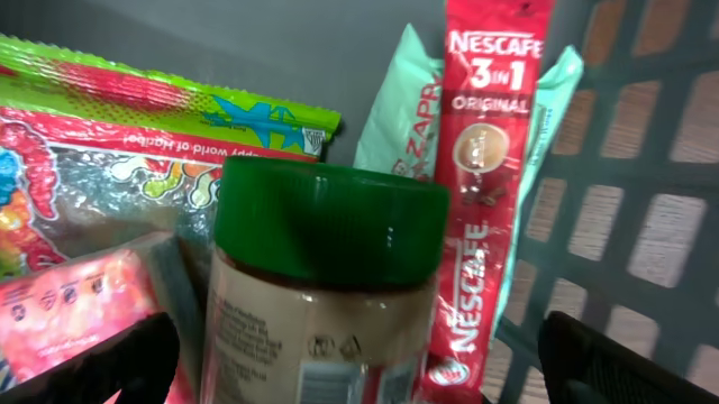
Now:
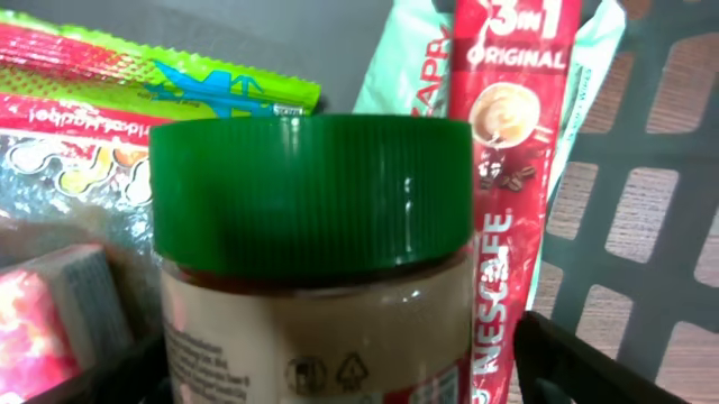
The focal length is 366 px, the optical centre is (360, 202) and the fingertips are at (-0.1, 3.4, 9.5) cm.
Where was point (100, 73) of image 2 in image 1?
[172, 105]
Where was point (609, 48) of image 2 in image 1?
[570, 92]
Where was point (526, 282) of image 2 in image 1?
[498, 279]
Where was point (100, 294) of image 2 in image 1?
[174, 269]
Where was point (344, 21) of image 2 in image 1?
[356, 60]
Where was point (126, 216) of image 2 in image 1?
[190, 215]
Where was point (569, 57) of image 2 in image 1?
[531, 103]
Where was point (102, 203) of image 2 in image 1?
[173, 206]
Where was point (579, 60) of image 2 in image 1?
[541, 102]
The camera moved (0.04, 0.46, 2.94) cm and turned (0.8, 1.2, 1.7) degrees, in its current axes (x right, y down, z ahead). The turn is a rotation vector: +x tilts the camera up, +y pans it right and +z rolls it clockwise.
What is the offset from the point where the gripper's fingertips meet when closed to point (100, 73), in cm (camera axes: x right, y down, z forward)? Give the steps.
Match in image 1: (172, 105)
Lens distortion: small
Corrected for the turn = (172, 105) rotated by (-0.8, -1.2, -1.7) degrees = (160, 115)
Shift in x = 160 - 100 = 60 px
Pixels from centre = 160 - 360 = -200 px
Depth = (focal length * move right - pixels from centre * move ahead) / shift = (366 * 0.04 - (-200) * 2.94) / 60 = (14.64 - (-588)) / 60 = 602.64 / 60 = 10.0 cm
Right of the camera = (x - centre x) * depth / focal length = (100 - 360) * 10.0 / 366 = -7.1 cm
Down from the camera = (y - centre y) * depth / focal length = (73 - 202) * 10.0 / 366 = -3.5 cm
From the fingertips = (right, down, depth) - fingertips = (-7.1, -3.5, 10.0) - (-0.1, 3.4, 9.5) = (-7.0, -6.9, 0.5) cm
Between the fingers? no
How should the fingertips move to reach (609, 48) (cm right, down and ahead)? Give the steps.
Match in image 1: (570, 92)
Lens distortion: small
Corrected for the turn = (570, 92) rotated by (-0.8, -1.2, -1.7) degrees = (556, 93)
Shift in x = 556 - 609 = -53 px
Pixels from centre = 556 - 360 = 196 px
Depth = (focal length * move right - pixels from centre * move ahead) / shift = (366 * 0.04 - 196 * 2.94) / (-53) = (14.64 - 576.24) / (-53) = -561.6 / (-53) = 10.6 cm
Right of the camera = (x - centre x) * depth / focal length = (609 - 360) * 10.6 / 366 = 7.2 cm
Down from the camera = (y - centre y) * depth / focal length = (48 - 202) * 10.6 / 366 = -4.5 cm
From the fingertips = (right, down, depth) - fingertips = (7.2, -4.5, 10.6) - (-0.1, 3.4, 9.5) = (7.3, -7.9, 1.1) cm
Between the fingers? no
